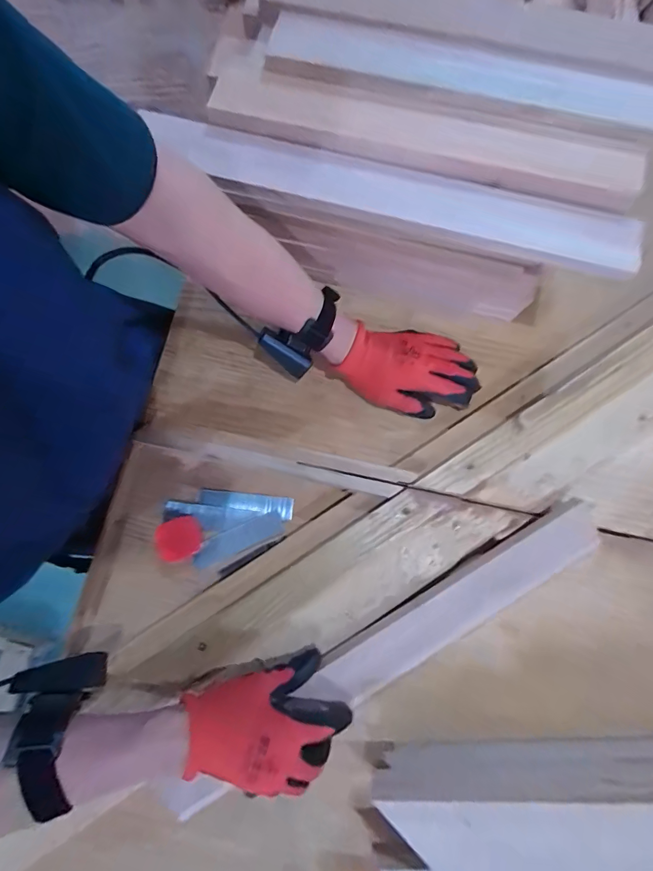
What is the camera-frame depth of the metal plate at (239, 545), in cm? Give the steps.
Opposite edges: (192, 564), (282, 519)
True size parallel to the image plane: about 12.0 cm
Apparent size = sqrt((282 - 192)^2 + (564 - 519)^2) = 101 px
Focal length: about 370 px
Depth = focal length * true size / apparent size = 370 * 12.0 / 101 = 44.0 cm
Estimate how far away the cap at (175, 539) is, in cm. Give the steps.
Opposite edges: (153, 539), (203, 539)
True size parallel to the image plane: about 6.0 cm
Apparent size = 203 - 153 = 50 px
Depth = focal length * true size / apparent size = 370 * 6.0 / 50 = 44.4 cm
